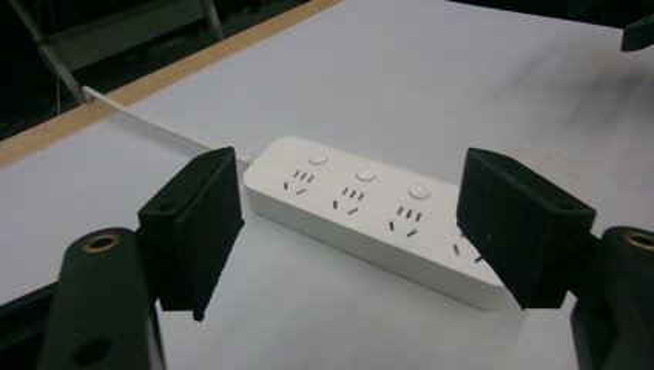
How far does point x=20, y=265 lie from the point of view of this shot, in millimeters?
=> 259 mm
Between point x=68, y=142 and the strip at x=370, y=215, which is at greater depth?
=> point x=68, y=142
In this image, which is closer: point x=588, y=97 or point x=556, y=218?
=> point x=556, y=218
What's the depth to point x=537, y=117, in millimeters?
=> 335 mm
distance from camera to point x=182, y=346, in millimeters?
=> 207 mm
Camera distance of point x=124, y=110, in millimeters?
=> 364 mm
